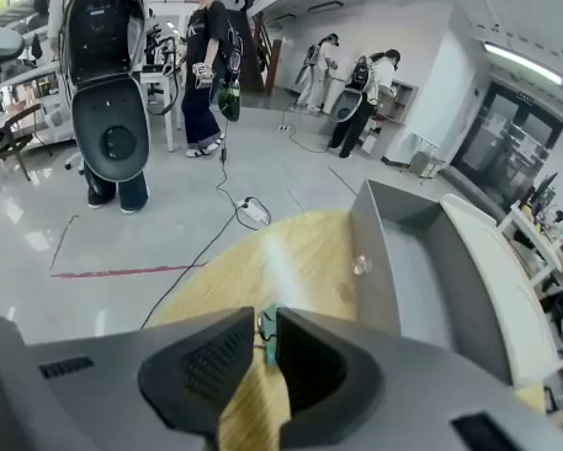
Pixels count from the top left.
> The spot at (323,301) and the box at (421,266): which one is nearer to the camera? Use a full sentence.
Looking at the spot at (323,301) and the box at (421,266), what sits nearer the lens is the spot at (323,301).
> How far back from the lens is the spot at (239,131)? Use a full sentence.
The spot at (239,131) has a depth from the camera of 2.35 m.
> Tell me: the spot at (120,277) or the spot at (303,123), which is nearer the camera? Use a full sentence.
Of the two, the spot at (120,277) and the spot at (303,123), the one nearest the camera is the spot at (120,277).
> Would you say the spot at (148,69) lies more than 0.89 m from where the camera is? (yes/no)
yes
> Could you estimate how far the spot at (381,176) is from the camera? Use a full sentence.
The picture puts the spot at (381,176) at a depth of 2.34 m.
